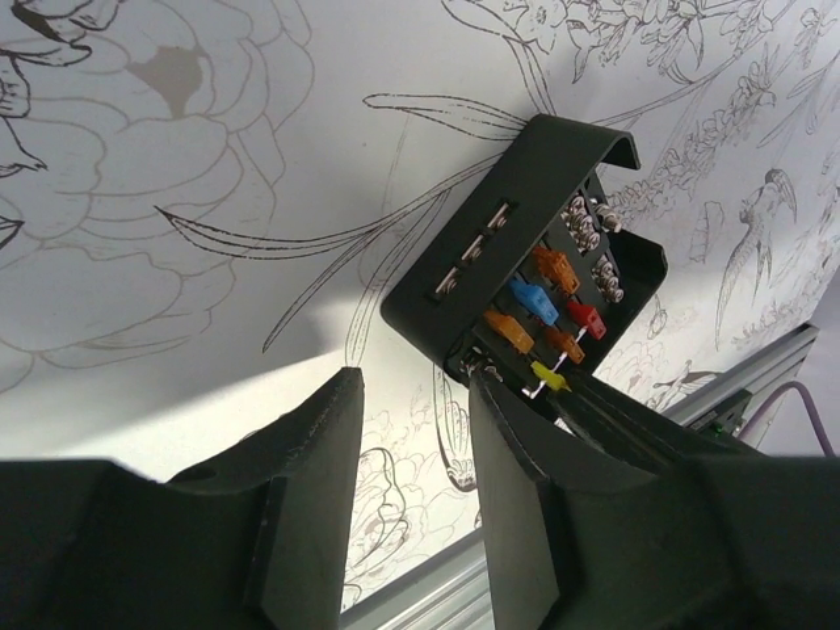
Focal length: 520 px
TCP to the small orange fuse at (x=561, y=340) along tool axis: 2.5 centimeters
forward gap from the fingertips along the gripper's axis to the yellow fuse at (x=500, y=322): 1.7 centimeters
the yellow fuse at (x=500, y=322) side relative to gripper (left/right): Right
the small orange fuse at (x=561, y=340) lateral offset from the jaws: Right 5.5 centimeters
